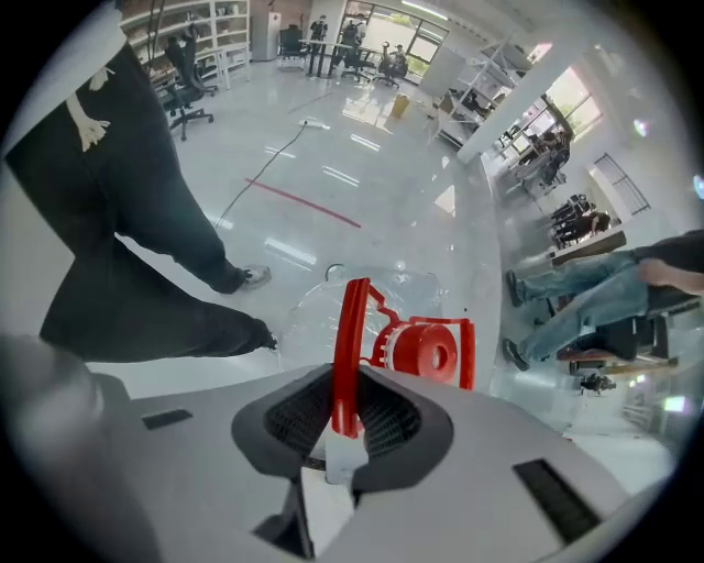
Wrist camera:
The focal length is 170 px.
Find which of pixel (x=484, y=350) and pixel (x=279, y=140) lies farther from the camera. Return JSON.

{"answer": "pixel (x=279, y=140)"}

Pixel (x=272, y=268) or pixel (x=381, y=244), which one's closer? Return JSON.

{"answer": "pixel (x=272, y=268)"}

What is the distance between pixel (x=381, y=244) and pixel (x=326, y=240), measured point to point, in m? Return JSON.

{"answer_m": 0.355}

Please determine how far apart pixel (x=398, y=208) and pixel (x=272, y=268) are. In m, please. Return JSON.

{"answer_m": 0.987}

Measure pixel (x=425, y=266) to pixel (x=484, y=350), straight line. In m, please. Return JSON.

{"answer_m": 0.688}

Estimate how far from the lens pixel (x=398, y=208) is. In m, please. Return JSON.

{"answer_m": 1.177}

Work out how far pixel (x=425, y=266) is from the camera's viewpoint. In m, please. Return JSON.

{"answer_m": 1.100}

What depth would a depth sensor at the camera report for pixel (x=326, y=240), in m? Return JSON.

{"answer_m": 0.970}

